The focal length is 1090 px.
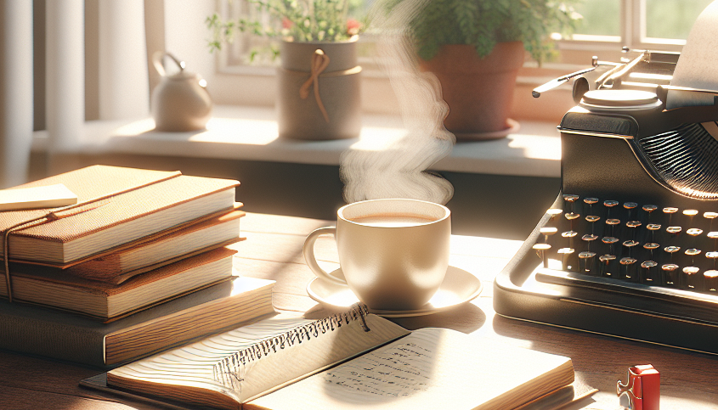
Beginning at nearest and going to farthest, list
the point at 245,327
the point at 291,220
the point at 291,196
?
the point at 245,327 → the point at 291,220 → the point at 291,196

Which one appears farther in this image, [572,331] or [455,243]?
[455,243]

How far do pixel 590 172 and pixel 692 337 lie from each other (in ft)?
0.80

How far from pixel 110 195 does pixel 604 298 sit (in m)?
0.47

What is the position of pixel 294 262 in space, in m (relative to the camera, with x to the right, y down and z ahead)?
(-0.07, 0.06, 1.22)

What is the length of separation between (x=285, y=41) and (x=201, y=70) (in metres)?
0.47

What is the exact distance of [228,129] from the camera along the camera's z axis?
2.08 m

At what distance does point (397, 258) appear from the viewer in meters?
0.98

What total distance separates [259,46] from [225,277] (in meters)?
1.29

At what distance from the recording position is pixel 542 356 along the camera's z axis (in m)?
0.83

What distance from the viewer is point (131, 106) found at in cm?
224

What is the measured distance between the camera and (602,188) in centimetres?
108

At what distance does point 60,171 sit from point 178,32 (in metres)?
0.39

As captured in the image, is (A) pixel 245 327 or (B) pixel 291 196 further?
(B) pixel 291 196

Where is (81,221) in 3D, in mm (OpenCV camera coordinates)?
(-237, 13, 968)

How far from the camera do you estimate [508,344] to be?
91 cm

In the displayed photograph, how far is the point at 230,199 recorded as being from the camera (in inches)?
42.1

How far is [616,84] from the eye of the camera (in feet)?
3.88

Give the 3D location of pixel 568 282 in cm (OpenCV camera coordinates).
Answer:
(19, 7, 98)

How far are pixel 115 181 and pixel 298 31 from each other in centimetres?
90

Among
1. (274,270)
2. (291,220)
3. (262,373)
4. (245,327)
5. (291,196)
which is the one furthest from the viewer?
(291,196)

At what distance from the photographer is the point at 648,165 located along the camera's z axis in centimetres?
105

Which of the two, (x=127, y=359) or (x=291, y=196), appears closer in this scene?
(x=127, y=359)
